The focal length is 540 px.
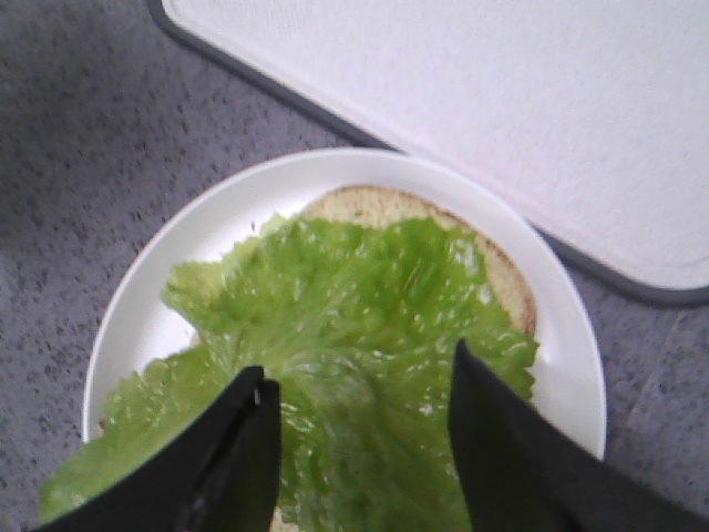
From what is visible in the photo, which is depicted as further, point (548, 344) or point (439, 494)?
point (548, 344)

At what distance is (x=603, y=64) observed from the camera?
0.845ft

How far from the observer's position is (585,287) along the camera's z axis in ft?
0.738

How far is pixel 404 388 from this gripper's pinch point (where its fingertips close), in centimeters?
6.0

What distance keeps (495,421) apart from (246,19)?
256mm

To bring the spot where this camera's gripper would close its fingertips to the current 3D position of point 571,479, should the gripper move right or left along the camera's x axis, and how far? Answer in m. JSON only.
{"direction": "right", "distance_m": 0.025}

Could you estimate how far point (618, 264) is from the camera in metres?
0.220

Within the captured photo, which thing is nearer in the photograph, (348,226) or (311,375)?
(311,375)

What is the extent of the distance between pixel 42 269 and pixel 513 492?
23.1 centimetres

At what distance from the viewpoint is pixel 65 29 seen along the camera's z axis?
0.295m

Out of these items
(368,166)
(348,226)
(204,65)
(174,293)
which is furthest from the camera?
(204,65)

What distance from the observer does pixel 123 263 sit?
0.241 meters

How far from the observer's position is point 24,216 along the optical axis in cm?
25.3

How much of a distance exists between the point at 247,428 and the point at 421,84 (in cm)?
20.8

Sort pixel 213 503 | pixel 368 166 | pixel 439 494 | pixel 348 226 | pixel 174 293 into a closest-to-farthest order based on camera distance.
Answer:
pixel 213 503, pixel 439 494, pixel 174 293, pixel 348 226, pixel 368 166

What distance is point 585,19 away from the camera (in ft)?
0.878

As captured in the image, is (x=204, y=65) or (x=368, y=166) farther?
(x=204, y=65)

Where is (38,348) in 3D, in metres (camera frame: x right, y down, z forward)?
(-0.130, 0.040, 0.229)

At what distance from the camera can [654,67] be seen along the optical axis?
25.5 centimetres

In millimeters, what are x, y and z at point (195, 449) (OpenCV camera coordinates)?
(-23, 29, 81)

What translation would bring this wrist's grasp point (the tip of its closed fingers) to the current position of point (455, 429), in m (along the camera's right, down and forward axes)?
(0.018, 0.003, -0.007)

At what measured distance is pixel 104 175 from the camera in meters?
0.259

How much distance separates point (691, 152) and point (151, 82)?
0.255 metres

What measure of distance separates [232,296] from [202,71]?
0.141 meters

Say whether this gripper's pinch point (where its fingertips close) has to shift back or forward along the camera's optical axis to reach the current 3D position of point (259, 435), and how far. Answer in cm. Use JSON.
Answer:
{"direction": "back", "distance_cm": 1.8}

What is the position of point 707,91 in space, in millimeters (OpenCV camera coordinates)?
(161, -73, 248)

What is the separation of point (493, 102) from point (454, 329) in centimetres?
12.3
